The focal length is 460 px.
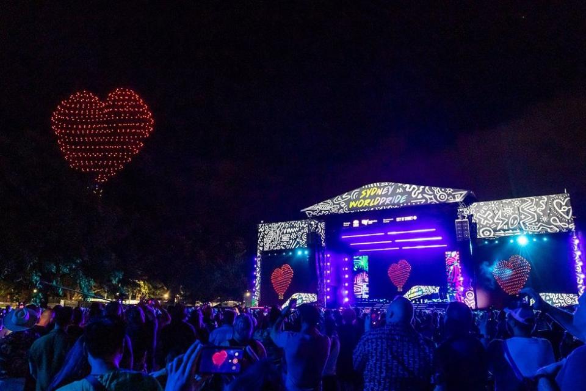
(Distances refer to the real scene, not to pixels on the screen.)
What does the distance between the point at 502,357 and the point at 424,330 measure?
209 inches

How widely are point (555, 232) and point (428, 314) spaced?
12.4 metres

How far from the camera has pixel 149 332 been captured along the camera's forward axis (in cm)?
486

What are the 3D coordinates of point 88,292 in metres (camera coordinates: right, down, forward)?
(-8.37, 3.96, 18.84)

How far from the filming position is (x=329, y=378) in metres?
5.56

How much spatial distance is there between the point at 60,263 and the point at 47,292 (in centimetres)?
314

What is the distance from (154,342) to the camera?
194 inches

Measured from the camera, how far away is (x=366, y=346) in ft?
11.3

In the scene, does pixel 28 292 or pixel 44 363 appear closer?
pixel 44 363

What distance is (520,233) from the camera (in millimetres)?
21109

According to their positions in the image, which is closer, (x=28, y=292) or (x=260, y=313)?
(x=260, y=313)

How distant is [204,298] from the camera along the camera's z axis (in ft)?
94.8

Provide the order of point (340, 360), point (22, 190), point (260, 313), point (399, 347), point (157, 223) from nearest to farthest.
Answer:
1. point (399, 347)
2. point (340, 360)
3. point (260, 313)
4. point (22, 190)
5. point (157, 223)

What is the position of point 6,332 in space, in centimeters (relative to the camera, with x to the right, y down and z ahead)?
(-442, 211, 709)

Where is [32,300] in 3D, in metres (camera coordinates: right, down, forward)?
(-10.58, 4.24, 18.64)

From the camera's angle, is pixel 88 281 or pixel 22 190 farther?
pixel 88 281

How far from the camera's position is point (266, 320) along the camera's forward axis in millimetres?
6465

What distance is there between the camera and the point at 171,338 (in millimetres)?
4977

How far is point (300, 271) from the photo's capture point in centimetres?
2598

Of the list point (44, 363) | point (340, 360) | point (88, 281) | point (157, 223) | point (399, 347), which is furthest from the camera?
point (157, 223)

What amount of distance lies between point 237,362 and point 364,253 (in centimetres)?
2600

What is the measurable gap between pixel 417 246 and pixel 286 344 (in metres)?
22.9

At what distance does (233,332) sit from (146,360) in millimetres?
1253
